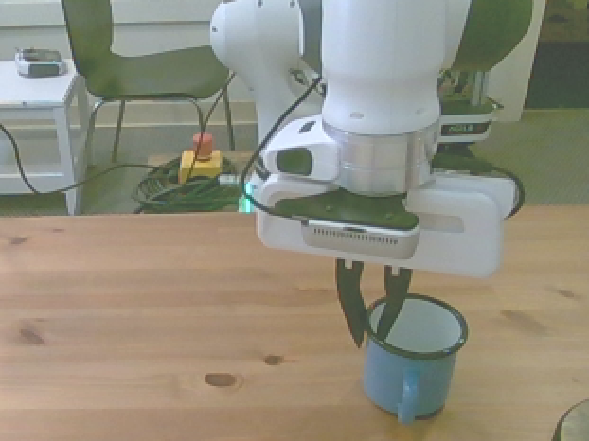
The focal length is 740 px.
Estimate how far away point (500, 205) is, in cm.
55.2
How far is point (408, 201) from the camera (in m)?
0.57
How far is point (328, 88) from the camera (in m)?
0.55
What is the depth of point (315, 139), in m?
0.57
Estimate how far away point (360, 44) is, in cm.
49.8
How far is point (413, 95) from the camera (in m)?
0.52
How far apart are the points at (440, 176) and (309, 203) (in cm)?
10.4
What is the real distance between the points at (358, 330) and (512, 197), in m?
0.18
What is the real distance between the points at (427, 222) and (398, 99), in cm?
11.0
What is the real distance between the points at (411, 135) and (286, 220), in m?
0.14
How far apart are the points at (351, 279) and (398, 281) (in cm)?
4.0
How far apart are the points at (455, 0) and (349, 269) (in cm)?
22.5
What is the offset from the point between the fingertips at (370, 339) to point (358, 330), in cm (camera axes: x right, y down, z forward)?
-1.2, -0.9, -0.7
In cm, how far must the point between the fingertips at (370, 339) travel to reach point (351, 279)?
7.3
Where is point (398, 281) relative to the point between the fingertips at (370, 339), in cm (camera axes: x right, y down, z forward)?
0.9, -5.5, -5.8
